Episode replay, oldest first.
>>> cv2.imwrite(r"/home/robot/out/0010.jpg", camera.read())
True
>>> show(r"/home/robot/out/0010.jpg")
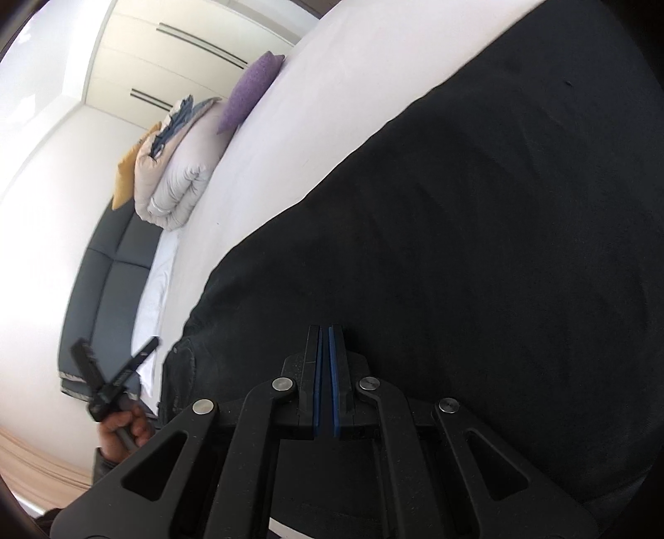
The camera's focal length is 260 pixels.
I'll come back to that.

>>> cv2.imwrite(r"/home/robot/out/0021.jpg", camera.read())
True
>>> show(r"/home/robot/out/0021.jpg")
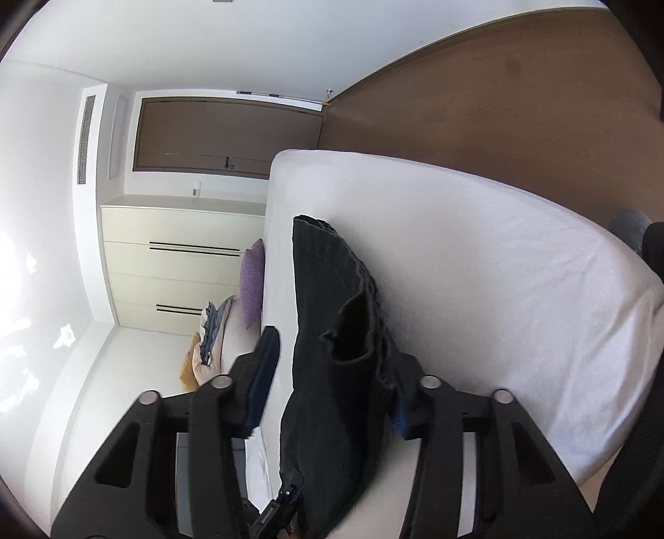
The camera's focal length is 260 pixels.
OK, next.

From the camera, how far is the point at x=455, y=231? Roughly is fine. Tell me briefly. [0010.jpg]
Somewhere near 10 cm.

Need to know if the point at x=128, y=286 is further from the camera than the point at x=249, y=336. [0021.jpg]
Yes

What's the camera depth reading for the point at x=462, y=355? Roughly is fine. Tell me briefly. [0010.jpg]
Somewhere near 9 cm.

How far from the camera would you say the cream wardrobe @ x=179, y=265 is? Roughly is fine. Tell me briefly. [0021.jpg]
Approximately 248 cm.

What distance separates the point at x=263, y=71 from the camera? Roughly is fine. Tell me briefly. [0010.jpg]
Roughly 76 cm.

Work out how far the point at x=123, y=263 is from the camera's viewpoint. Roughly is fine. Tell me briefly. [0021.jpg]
About 224 cm from the camera.

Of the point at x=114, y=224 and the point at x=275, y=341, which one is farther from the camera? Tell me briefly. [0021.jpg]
Farther: the point at x=114, y=224

